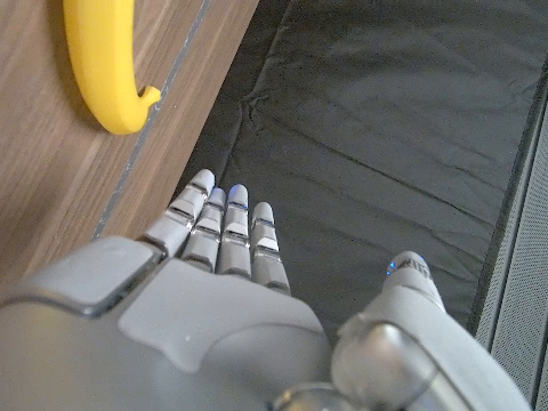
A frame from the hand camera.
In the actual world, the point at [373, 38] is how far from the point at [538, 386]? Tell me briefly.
~55.3 in
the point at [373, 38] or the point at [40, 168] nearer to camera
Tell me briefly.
It's the point at [40, 168].
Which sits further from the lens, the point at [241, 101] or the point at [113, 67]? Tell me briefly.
That's the point at [241, 101].
